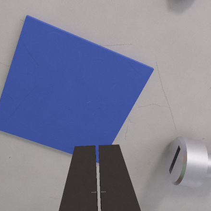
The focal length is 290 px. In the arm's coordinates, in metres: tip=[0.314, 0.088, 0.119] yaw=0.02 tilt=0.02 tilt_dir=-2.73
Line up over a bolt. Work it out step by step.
Bolt: at (196, 164)
Spot straight below the gripper: (96, 59)
Gap right in the picture ≈ 0.056 m
Gap up in the picture ≈ -0.057 m
Picture right, in the arm's axes = (cos(yaw), sin(yaw)) = (cos(0.02), sin(0.02)) = (1.000, 0.020)
Picture up, in the arm's axes = (-sin(yaw), cos(yaw)) = (-0.020, 1.000)
Move = gap right × picture right + gap up × picture up = 0.056 × (1.000, 0.020) + (-0.057) × (-0.020, 1.000) = (0.057, -0.056) m
Target = tip + move = (0.314, 0.088) + (0.057, -0.056) = (0.371, 0.032) m
Distance to move = √(0.057² + (-0.056)²) = 0.080 m
Lined up already (within 0.02 m)? 0.080 ≥ 0.02, so no
